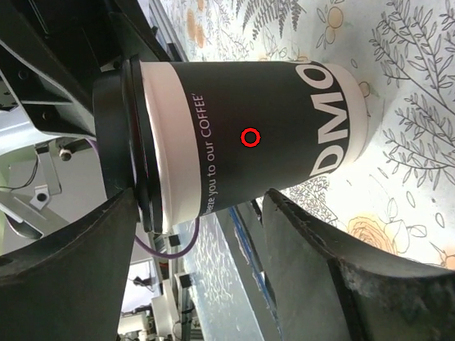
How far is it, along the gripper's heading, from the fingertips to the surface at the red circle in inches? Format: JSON {"result_in": 0.7}
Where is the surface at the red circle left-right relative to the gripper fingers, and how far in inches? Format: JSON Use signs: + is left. {"left_in": -0.9}
